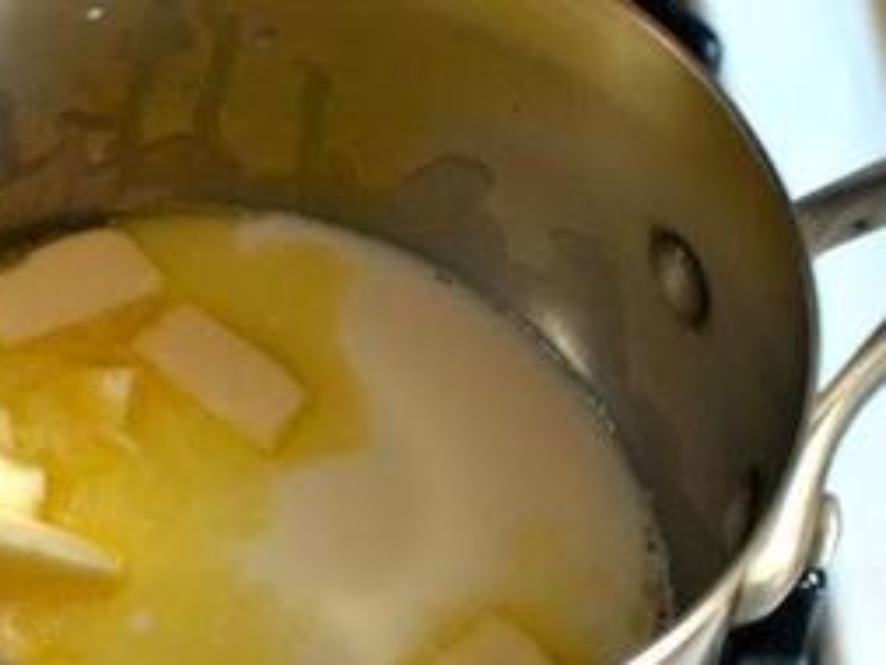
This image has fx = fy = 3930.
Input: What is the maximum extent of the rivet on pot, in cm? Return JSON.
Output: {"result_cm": 1.7}
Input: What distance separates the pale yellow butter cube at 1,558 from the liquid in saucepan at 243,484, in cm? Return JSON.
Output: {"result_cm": 5.3}
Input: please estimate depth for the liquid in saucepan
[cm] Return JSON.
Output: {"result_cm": 63.3}
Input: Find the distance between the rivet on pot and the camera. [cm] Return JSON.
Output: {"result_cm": 63.3}
